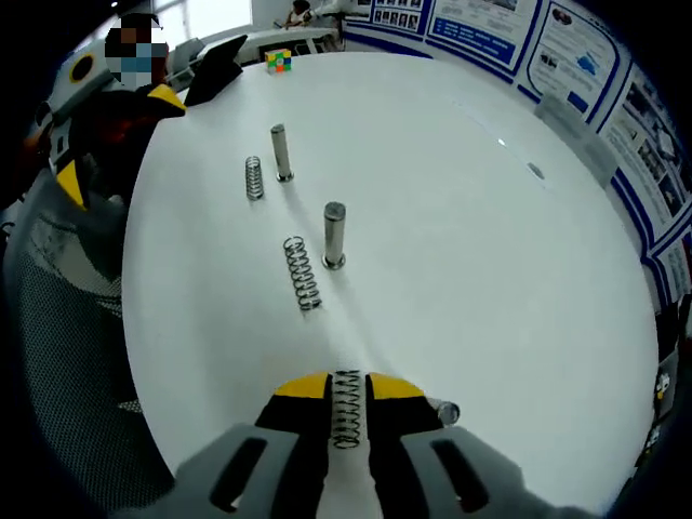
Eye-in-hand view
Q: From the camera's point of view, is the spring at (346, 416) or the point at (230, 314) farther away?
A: the point at (230, 314)
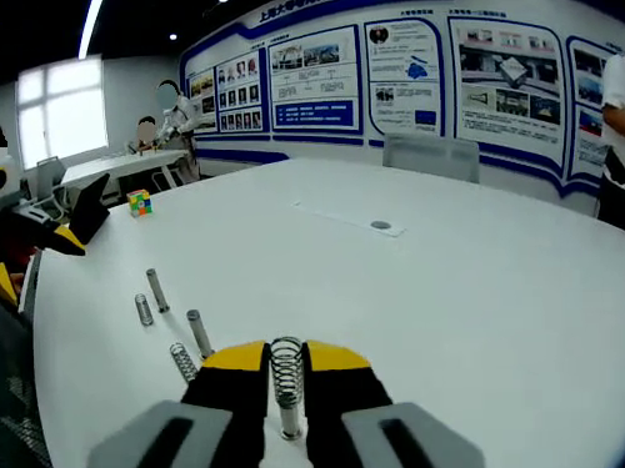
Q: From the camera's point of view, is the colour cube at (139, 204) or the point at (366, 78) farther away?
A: the point at (366, 78)
